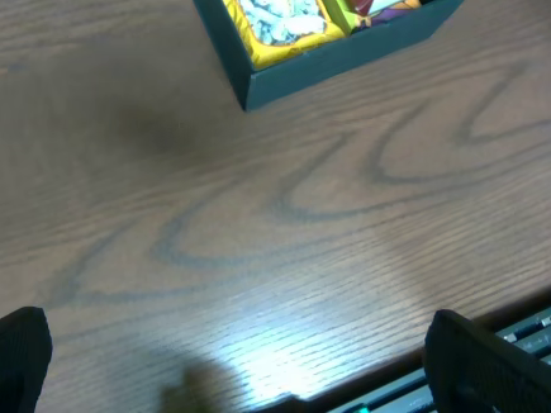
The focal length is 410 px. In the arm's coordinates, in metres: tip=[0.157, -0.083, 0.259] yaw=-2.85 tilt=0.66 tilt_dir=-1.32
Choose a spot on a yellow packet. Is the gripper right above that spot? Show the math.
Yellow packet: pixel (285, 25)
Where the gripper would land: (220, 286)
Offset right in the picture: about 0.053 m
Offset up in the picture: about 0.227 m
Picture right, in the arm's axes = (cos(yaw), sin(yaw)) = (cos(-2.85), sin(-2.85)) = (-0.958, -0.287)
Picture up, in the arm's axes = (-sin(yaw), cos(yaw)) = (0.287, -0.958)
Move = offset right * picture right + offset up * picture up = 0.053 * (-0.958, -0.287) + 0.227 * (0.287, -0.958) = (0.014, -0.233) m
Goal = tip + move = (0.157, -0.083) + (0.014, -0.233) = (0.171, -0.316) m
Length of the move = sqrt(0.014^2 + (-0.233)^2) = 0.233 m
Lined up (within 0.02 m)? 0.233 >= 0.02, so no
